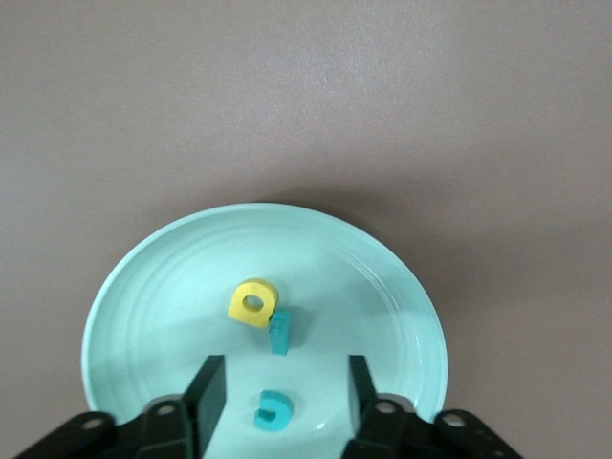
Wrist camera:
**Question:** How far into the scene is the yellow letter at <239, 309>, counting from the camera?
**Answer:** It's about 20.4 cm away.

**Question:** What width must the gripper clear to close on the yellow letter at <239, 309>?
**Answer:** Approximately 2.4 cm.

